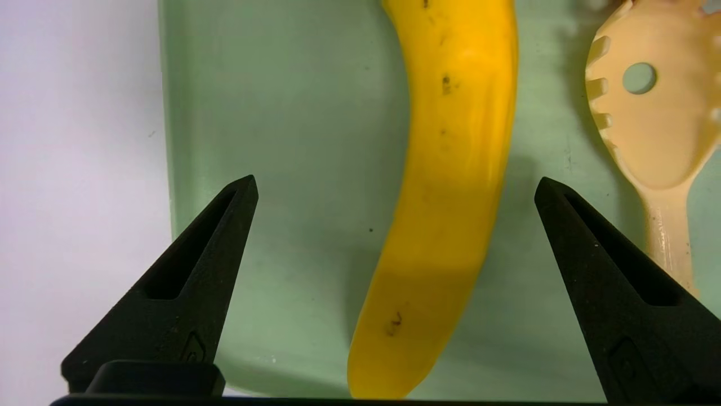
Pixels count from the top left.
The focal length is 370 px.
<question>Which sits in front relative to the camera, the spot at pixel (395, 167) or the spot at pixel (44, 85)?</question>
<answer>spot at pixel (395, 167)</answer>
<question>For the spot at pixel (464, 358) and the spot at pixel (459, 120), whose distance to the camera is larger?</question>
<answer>spot at pixel (464, 358)</answer>
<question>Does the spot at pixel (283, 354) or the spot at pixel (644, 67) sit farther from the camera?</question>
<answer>spot at pixel (283, 354)</answer>
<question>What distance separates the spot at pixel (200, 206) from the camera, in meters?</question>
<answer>0.17</answer>
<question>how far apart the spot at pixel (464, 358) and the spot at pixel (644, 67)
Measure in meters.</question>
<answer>0.12</answer>
